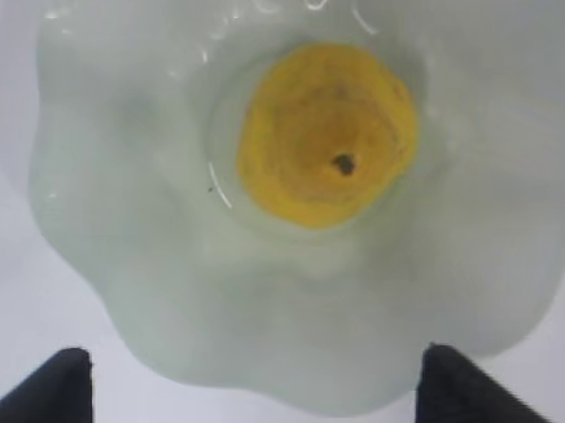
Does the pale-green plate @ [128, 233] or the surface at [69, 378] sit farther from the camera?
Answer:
the pale-green plate @ [128, 233]
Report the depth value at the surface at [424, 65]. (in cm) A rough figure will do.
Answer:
29 centimeters
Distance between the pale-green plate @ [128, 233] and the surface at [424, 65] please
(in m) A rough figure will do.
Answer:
0.15 meters
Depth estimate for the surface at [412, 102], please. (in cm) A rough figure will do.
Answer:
30 centimeters
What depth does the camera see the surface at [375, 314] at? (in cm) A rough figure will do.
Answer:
30 centimeters
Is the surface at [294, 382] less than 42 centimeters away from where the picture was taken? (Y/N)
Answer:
Y
